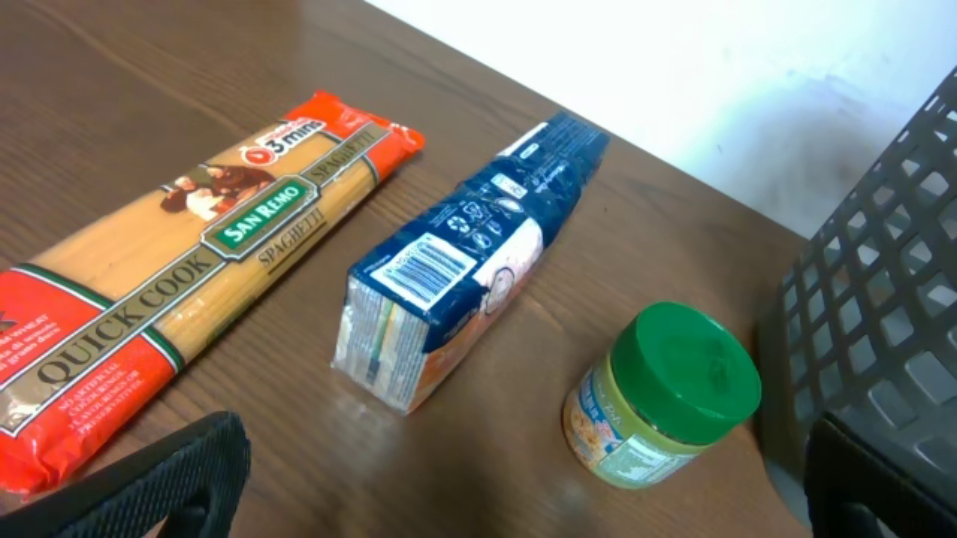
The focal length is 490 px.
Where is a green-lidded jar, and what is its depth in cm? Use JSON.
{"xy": [667, 396], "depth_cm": 21.1}
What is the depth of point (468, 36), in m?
0.60
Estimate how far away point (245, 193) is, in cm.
27.9
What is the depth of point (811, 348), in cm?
30.3
